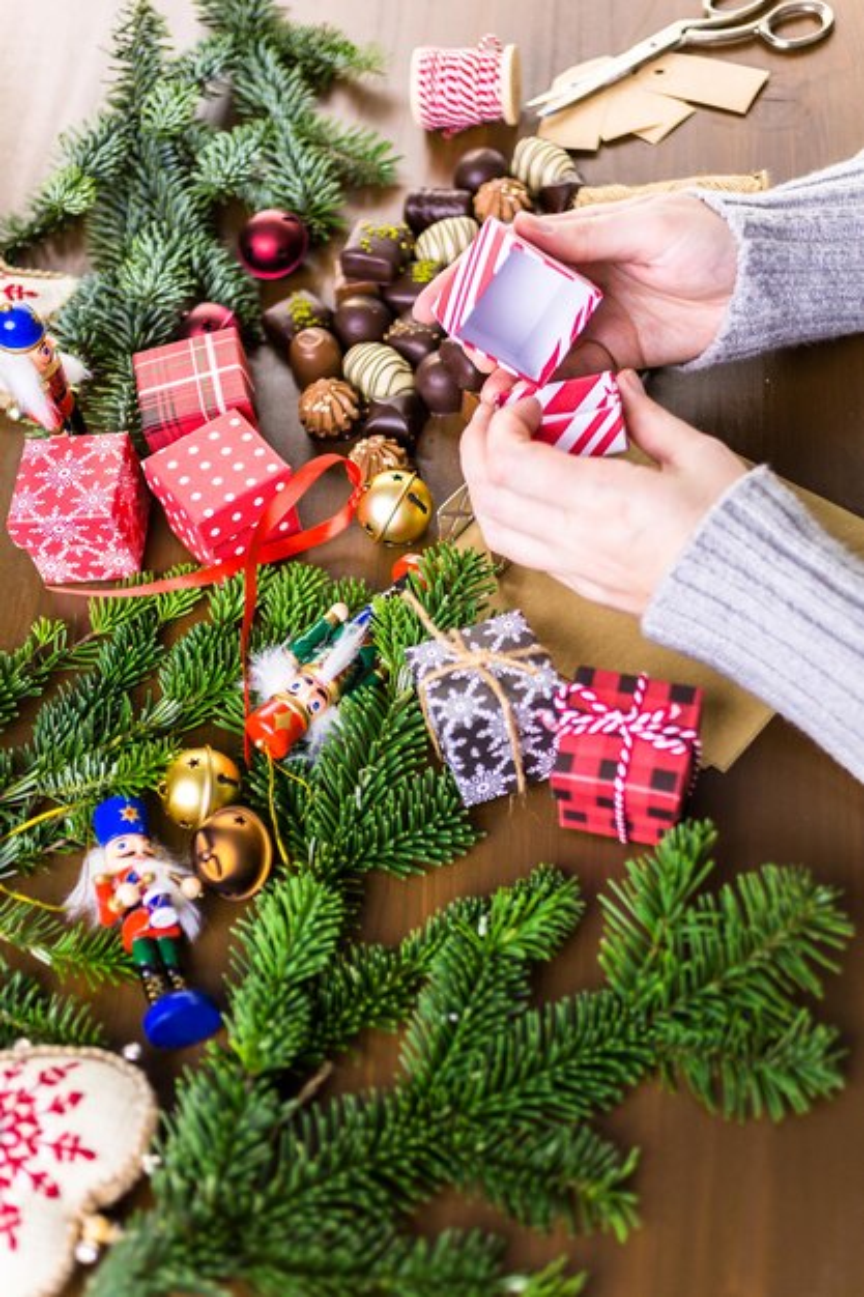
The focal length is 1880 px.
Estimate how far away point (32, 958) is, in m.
0.66
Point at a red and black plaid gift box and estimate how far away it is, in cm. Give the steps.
Position in the image: (624, 753)
Edges: (612, 836), (635, 676)
Size in pixels = √((635 - 612)² + (836 - 676)²) = 162 px
Physical size ≈ 5.6 cm
Distance = focal length · physical size / size in pixels = 1880 · 5.6 / 162 = 65.0 cm
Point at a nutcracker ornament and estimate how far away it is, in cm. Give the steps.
Position in the image: (146, 918)
Edges: (106, 800), (191, 1043)
Size in pixels = √((191 - 106)² + (1043 - 800)²) = 257 px
Physical size ≈ 8.9 cm
Distance = focal length · physical size / size in pixels = 1880 · 8.9 / 257 = 65.1 cm
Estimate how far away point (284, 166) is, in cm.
86.0
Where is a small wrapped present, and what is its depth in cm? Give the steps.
Position in the image: (487, 703)
Edges: (471, 626), (506, 792)
Size in pixels = √((506 - 471)² + (792 - 626)²) = 170 px
Physical size ≈ 6.0 cm
Distance = focal length · physical size / size in pixels = 1880 · 6.0 / 170 = 66.4 cm
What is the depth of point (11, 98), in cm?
94.5
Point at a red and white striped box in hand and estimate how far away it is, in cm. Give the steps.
Position in the image: (514, 303)
Edges: (454, 264), (572, 342)
Size in pixels = √((572 - 454)² + (342 - 264)²) = 141 px
Physical size ≈ 5.3 cm
Distance = focal length · physical size / size in pixels = 1880 · 5.3 / 141 = 70.7 cm
